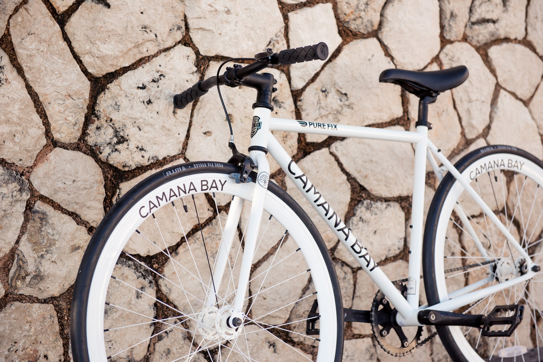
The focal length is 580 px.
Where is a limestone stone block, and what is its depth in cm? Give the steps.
Location: (144, 112)
Edge pixels: (107, 161), (190, 49)
Size in pixels = √((190 − 107)² + (161 − 49)²) = 139 px
Physical size ≈ 32.8 cm
Depth = focal length × physical size / size in pixels = 580 × 32.8 / 139 = 136.9 cm
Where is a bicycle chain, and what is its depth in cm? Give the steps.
Location: (435, 331)
Edge pixels: (381, 347), (495, 260)
Size in pixels = √((495 − 381)² + (347 − 260)²) = 143 px
Physical size ≈ 34.3 cm
Depth = focal length × physical size / size in pixels = 580 × 34.3 / 143 = 139.1 cm
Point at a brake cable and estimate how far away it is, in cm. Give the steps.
Location: (221, 96)
Edge pixels: (228, 59), (231, 141)
Size in pixels = √((231 − 228)² + (141 − 59)²) = 82 px
Physical size ≈ 16.5 cm
Depth = focal length × physical size / size in pixels = 580 × 16.5 / 82 = 116.7 cm
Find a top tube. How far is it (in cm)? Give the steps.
Location: (345, 130)
Edge pixels: (270, 123), (426, 137)
Size in pixels = √((426 − 270)² + (137 − 123)²) = 157 px
Physical size ≈ 35.6 cm
Depth = focal length × physical size / size in pixels = 580 × 35.6 / 157 = 131.5 cm
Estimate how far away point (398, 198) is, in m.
1.667
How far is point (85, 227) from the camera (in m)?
1.306
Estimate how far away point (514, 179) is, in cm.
183.7
